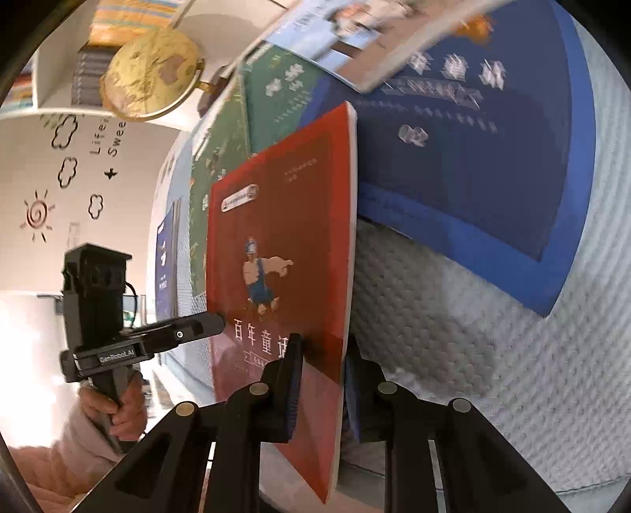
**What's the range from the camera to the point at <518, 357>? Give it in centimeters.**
6.5cm.

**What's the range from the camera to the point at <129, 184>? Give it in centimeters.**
128.5cm.

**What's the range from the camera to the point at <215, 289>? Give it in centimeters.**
21.4cm.

